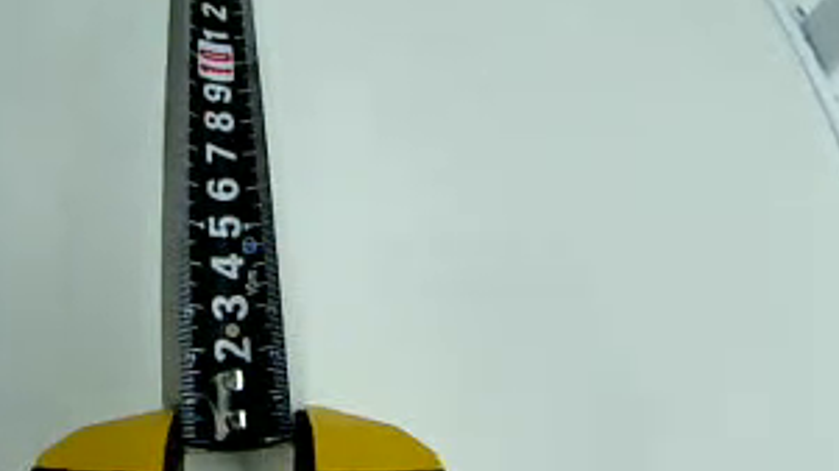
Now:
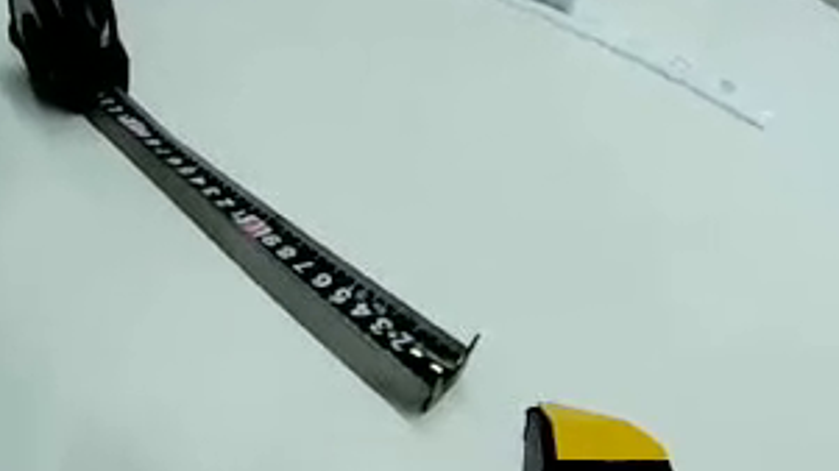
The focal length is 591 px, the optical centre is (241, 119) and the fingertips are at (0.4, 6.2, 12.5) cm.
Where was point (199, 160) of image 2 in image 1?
out of view
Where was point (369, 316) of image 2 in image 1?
[231, 283]
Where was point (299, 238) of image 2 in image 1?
[251, 113]
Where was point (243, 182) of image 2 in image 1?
[258, 2]
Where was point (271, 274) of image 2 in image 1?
[178, 133]
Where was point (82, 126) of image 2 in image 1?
out of view
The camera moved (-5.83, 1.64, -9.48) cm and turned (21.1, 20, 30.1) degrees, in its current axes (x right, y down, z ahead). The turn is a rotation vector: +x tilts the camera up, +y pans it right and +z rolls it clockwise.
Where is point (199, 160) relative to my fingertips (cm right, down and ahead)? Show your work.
Same point in image 1: out of view, so can't triangulate
Depth ~ 28.4 cm
Right of the camera = (x - centre x) * depth / focal length = (199 - 241) * 28.4 / 591 = -2.0 cm
Down from the camera = (y - centre y) * depth / focal length = (160 - 119) * 28.4 / 591 = 2.0 cm
From the fingertips = (right, down, depth) - fingertips = (-2.0, 2.0, 28.4) - (0.4, 6.2, 12.5) = (-2.4, -4.2, 15.9) cm
Is that point where the fingertips would close? no
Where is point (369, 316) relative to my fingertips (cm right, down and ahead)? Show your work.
Same point in image 1: (231, 283)
Lens distortion: small
Without the rotation = (231, 283) rotated by (-21.1, -20, -30.1) degrees = (175, 602)
Parallax in y = 602 - 316 = 286 px
Pixels from centre = 602 - 119 = 483 px
Depth = (focal length * move down - pixels from centre * move ahead) / parallax = (591 * 1.64 - 483 * (-9.48)) / 286 = (969.24 - (-4578.84)) / 286 = 5548.08 / 286 = 19.4 cm
Right of the camera ~ 4.4 cm
Down from the camera ~ 6.8 cm
From the fingertips = (right, down, depth) - fingertips = (4.4, 6.8, 19.4) - (0.4, 6.2, 12.5) = (4.0, 0.6, 6.9) cm
Is that point where the fingertips would close? no
